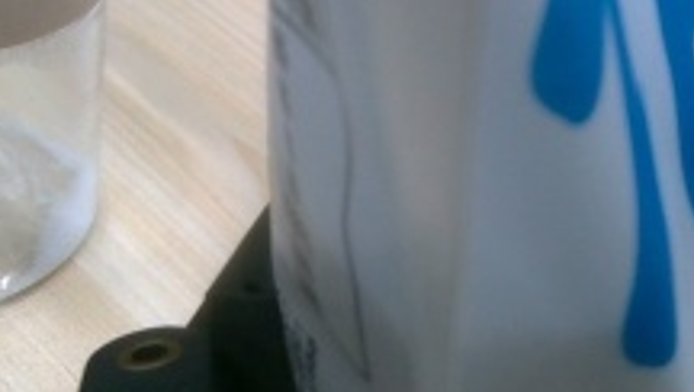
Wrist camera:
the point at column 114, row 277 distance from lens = 197 mm
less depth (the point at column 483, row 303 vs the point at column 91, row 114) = The point at column 483, row 303
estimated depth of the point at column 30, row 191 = 167 mm
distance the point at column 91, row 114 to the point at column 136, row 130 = 65 mm
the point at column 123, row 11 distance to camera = 284 mm
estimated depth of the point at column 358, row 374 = 65 mm
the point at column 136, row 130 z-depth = 238 mm
